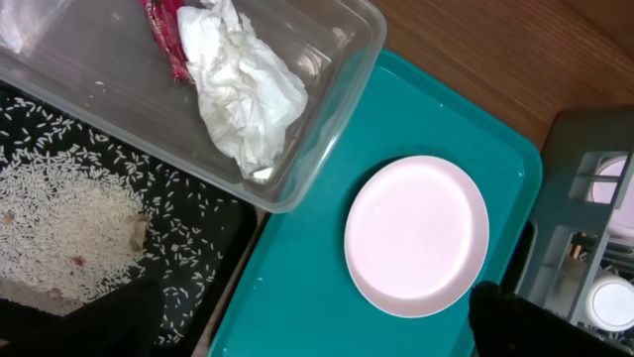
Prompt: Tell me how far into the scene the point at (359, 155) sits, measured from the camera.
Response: 0.369 m

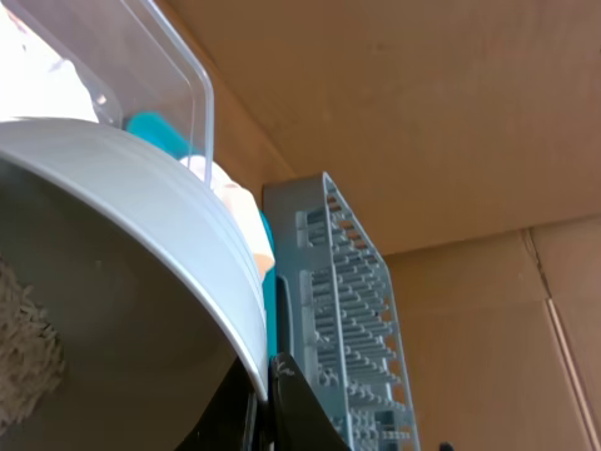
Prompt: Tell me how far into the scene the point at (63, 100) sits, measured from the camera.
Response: 0.252 m

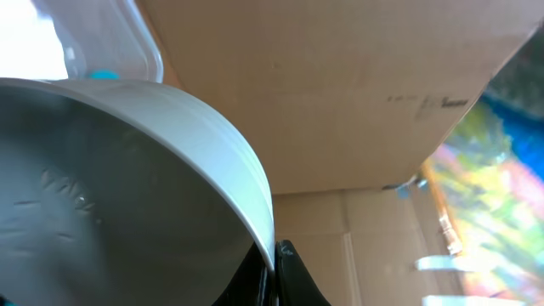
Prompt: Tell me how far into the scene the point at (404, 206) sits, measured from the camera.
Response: 1.361 m

